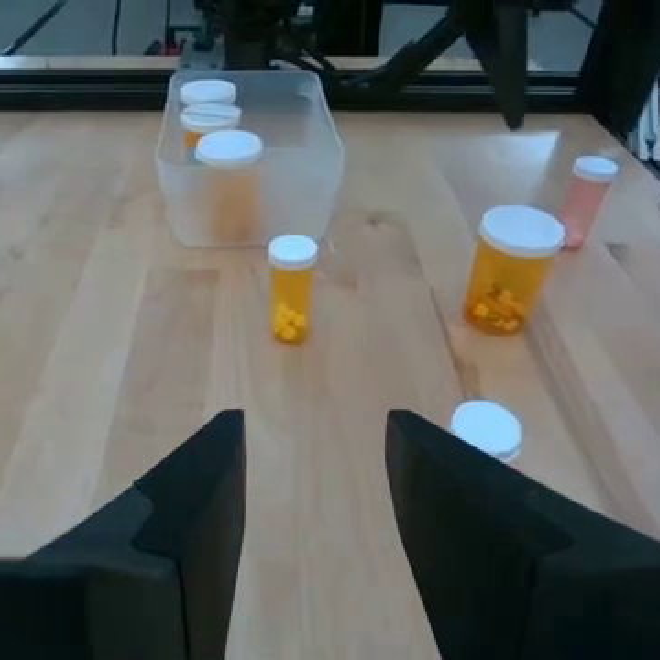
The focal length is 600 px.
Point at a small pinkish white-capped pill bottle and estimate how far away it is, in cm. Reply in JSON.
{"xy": [596, 171], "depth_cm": 39.0}
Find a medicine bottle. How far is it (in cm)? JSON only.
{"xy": [290, 248], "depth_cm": 32.0}
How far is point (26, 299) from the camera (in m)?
0.38
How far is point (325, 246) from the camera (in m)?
0.43
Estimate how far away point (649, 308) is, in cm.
37.5
